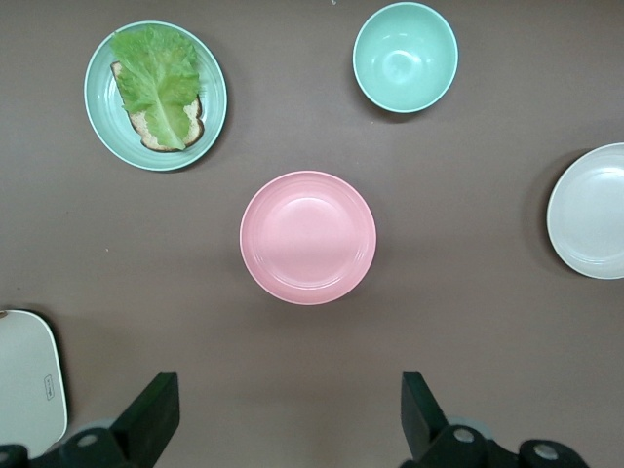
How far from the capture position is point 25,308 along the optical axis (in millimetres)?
603

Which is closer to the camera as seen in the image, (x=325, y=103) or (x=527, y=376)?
(x=325, y=103)

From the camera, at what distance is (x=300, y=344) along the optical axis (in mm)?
601

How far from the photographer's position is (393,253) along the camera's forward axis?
575mm

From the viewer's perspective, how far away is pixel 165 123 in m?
0.504

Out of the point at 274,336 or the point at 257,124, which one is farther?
the point at 274,336

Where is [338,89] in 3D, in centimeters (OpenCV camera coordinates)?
(3.4, -21.4, 54.0)

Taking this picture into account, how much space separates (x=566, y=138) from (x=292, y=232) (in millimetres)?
423

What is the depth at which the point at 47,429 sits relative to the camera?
57.4 centimetres

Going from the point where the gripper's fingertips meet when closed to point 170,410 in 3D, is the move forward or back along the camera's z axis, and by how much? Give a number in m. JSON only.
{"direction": "back", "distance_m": 0.022}

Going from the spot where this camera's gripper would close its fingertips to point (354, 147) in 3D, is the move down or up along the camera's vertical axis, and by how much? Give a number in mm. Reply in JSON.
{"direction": "up", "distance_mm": 195}

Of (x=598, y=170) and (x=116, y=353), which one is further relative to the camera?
(x=116, y=353)

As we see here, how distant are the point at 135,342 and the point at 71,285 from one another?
13.5 cm

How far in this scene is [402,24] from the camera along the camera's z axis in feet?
1.654

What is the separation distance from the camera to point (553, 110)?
537mm

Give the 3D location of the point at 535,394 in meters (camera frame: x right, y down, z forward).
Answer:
(0.356, 0.252, 0.605)

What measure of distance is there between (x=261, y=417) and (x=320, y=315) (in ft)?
0.666

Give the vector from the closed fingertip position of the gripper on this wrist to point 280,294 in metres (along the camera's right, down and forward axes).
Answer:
(-0.042, 0.023, 0.404)

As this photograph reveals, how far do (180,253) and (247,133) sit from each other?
21.1 centimetres

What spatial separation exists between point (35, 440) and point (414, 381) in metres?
0.651

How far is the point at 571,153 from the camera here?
1.789ft

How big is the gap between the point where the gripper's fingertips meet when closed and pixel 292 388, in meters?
0.485

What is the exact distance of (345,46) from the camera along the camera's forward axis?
1.742 ft

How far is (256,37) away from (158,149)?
0.697ft

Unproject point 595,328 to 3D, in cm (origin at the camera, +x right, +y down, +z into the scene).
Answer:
(43.9, 14.1, 58.6)
